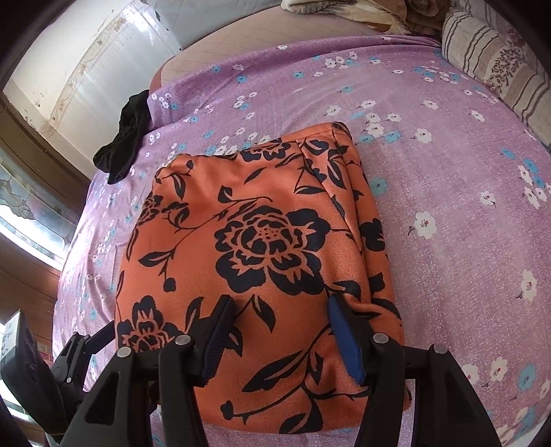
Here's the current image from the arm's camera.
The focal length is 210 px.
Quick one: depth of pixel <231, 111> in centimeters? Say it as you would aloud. Thirty-six centimetres
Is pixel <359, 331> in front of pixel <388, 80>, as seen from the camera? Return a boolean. True
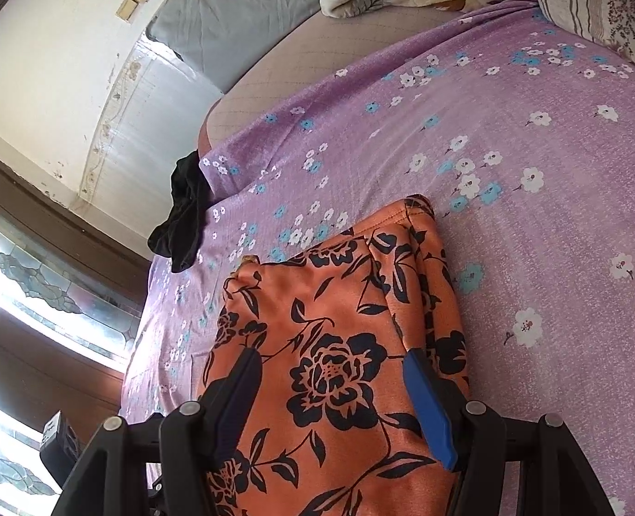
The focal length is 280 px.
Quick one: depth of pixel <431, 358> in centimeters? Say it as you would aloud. Fourteen centimetres
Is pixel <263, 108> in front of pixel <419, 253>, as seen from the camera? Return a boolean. False
